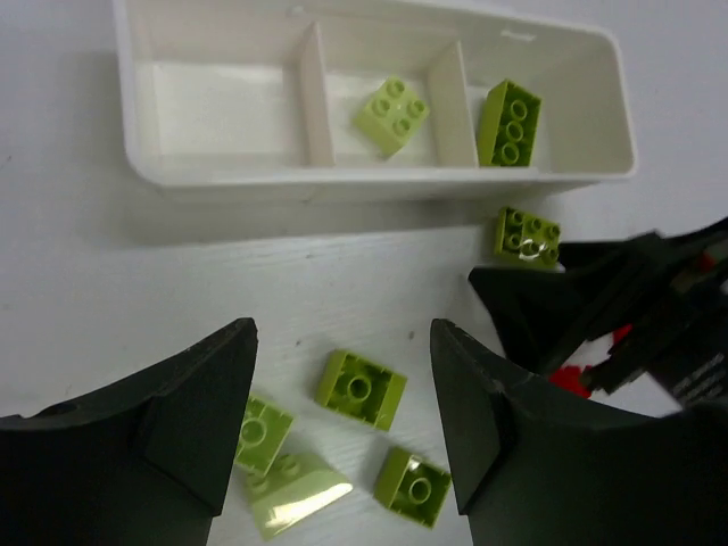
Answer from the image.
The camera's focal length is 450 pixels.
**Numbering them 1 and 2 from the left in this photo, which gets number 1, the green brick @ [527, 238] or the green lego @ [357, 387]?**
The green lego

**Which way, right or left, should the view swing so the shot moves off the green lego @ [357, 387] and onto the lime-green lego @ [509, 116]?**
Right

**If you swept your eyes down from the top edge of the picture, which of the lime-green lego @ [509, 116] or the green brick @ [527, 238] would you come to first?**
The lime-green lego

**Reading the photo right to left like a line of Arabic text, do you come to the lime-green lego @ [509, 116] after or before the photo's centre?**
Before

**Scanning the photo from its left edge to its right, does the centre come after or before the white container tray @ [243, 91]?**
After

